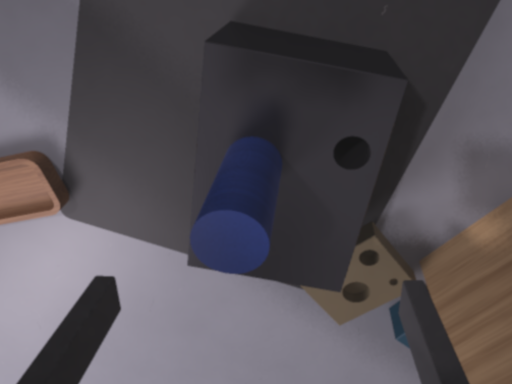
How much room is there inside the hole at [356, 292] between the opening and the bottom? 0.9 centimetres
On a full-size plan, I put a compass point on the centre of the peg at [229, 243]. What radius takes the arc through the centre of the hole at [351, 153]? 4.9 centimetres
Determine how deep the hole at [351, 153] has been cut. 3.0 centimetres
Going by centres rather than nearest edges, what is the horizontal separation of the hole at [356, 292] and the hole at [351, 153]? 13.5 centimetres
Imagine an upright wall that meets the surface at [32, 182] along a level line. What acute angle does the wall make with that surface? 90 deg
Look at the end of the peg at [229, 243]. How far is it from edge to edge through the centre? 2.9 centimetres
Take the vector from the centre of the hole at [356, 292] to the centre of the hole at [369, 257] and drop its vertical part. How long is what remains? 3.3 centimetres
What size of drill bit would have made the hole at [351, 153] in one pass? 1.8 centimetres
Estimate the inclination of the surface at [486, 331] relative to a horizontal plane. 90 deg
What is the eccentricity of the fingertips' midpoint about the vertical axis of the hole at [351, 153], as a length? 3.4 centimetres
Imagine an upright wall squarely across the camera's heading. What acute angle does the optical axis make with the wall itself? 32 deg
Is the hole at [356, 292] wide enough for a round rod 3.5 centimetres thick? no
